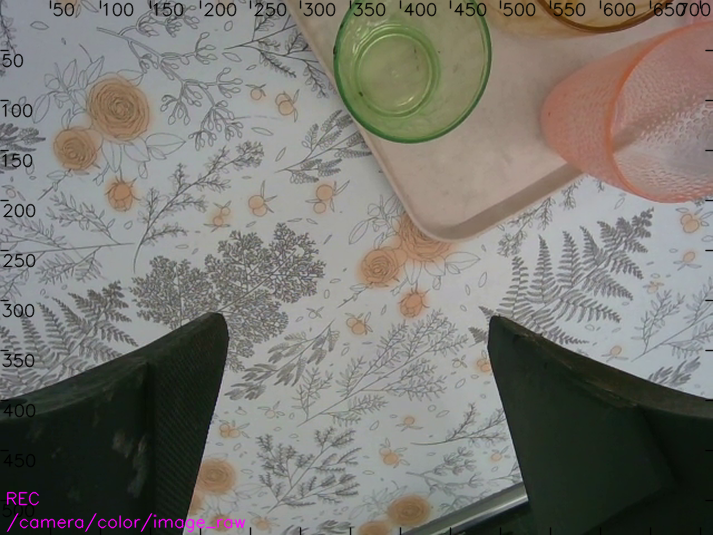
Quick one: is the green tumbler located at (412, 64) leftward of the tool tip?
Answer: no
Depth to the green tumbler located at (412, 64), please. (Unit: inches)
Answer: 10.7 inches
